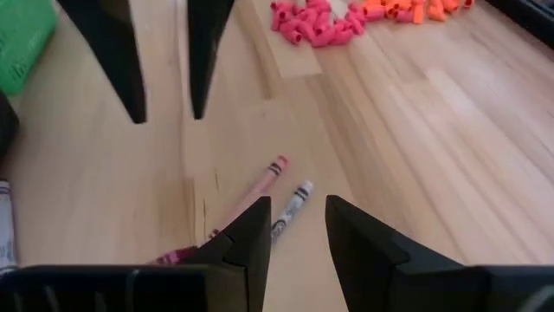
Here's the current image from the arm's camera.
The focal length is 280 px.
- What planar nudge makes the fingers point straight at the green tray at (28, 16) in centimeters?
= 23.7 to the left, then 8.7 up
- Give the lateral move that would center the gripper on the crayon at (303, 191). I need it in centimeters.
= 0.9 to the right
- how far till the fingertips are even with the crayon at (303, 191)
I need it in centimeters. Digits only.
= 7.6
